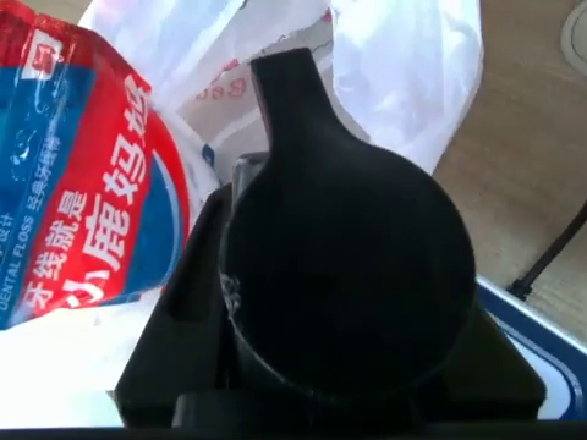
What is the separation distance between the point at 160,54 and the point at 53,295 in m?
0.140

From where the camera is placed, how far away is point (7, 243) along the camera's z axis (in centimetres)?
17.2

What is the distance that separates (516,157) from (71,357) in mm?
292

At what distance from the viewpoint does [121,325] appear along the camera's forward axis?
0.812 ft

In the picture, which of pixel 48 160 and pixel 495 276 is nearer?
pixel 48 160

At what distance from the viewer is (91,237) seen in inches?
7.88

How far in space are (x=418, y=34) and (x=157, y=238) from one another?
0.595 ft

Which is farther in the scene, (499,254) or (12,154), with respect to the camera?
(499,254)

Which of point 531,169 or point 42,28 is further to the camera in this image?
point 531,169

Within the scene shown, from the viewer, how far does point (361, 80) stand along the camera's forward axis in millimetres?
229

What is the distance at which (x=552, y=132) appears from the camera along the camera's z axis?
0.242 m

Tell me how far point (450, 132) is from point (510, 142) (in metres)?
0.037

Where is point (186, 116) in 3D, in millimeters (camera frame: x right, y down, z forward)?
(-80, -77, 294)

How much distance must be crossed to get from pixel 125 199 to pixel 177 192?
3.7 centimetres

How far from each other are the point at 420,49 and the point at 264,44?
130 mm

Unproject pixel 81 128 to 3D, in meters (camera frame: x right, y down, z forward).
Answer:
(-0.105, -0.045, 0.189)

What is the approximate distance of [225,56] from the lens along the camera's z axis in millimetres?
272

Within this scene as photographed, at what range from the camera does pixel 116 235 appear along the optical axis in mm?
217

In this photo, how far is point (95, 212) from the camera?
20.2 centimetres

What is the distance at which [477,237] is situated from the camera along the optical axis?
0.240 meters

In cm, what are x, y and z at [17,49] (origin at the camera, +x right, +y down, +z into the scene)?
(-12.5, -7.8, 17.1)
